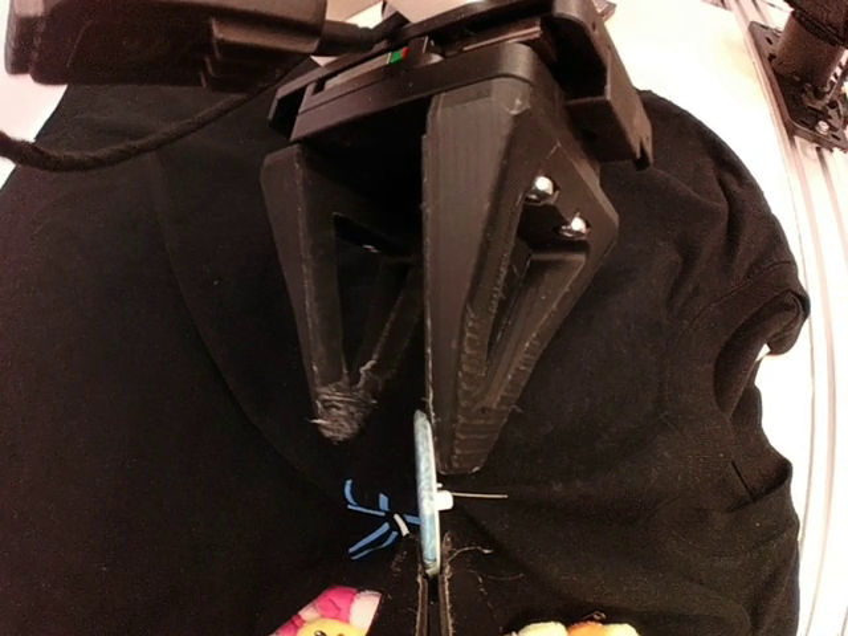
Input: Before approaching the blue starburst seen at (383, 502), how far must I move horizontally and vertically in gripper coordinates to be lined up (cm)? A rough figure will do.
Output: The sideways and vertical offset from the gripper's axis to the blue starburst seen at (383, 502) is 2 cm left and 6 cm down.
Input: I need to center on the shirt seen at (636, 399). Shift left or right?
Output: I'd say right.
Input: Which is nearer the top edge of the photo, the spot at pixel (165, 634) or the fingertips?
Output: The fingertips are closer to the top edge than the spot at pixel (165, 634).
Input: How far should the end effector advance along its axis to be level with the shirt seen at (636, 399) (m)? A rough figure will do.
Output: About 0.10 m, forward only.
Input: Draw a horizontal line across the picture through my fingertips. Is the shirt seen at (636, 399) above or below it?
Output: In the picture, the shirt seen at (636, 399) is above the fingertips.
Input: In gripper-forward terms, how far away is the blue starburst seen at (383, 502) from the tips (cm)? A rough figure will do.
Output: 7 cm ahead.
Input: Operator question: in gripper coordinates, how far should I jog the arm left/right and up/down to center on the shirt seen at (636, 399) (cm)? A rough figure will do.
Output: In the tool frame, pointing the fingers straight at the shirt seen at (636, 399) calls for a shift of 9 cm right and 3 cm down.
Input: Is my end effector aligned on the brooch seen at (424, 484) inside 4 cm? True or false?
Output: true
